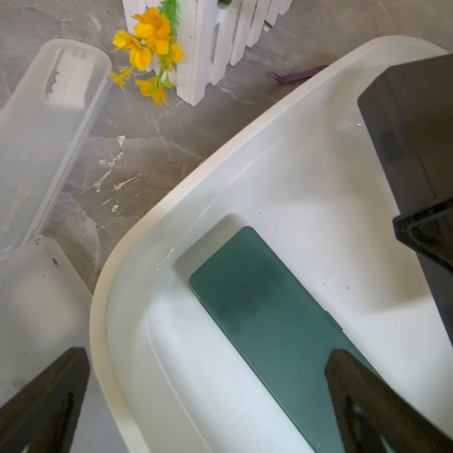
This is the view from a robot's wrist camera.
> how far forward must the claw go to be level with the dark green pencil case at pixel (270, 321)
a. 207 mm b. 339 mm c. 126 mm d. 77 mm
d.
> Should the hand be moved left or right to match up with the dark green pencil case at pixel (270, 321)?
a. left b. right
b.
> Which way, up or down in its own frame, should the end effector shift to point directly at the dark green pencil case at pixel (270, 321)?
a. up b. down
b.
